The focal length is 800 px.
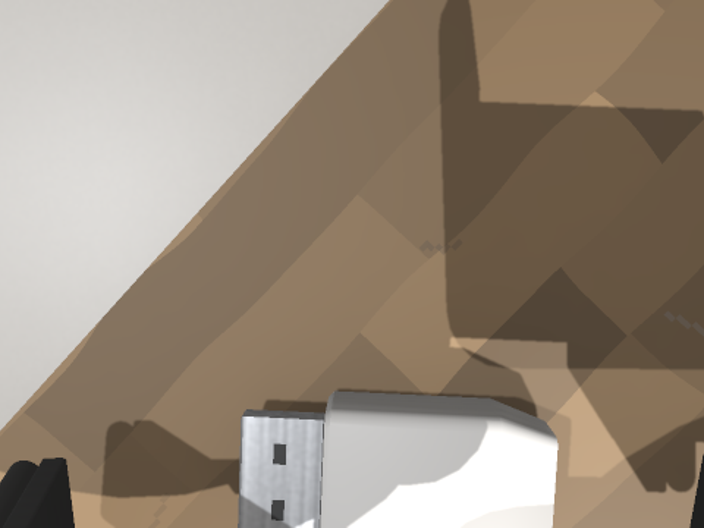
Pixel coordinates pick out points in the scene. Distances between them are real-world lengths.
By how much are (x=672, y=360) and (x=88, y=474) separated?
6.8cm

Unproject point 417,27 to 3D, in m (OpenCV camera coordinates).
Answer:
(0.007, -0.026, 0.087)

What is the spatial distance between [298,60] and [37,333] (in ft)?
0.141

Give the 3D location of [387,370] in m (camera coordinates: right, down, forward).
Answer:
(0.004, 0.012, 0.091)

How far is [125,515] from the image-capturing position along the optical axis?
93 mm

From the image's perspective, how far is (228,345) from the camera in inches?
3.57

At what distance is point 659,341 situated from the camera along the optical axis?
0.294 ft

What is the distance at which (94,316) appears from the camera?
0.299 feet

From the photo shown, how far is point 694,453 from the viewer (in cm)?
9.1

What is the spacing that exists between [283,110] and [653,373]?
0.051 m

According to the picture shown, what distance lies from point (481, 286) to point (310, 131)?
0.085ft

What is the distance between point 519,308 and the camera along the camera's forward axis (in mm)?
90

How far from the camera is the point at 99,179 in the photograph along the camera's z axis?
0.090 meters

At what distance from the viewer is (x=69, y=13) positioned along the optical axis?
88 mm
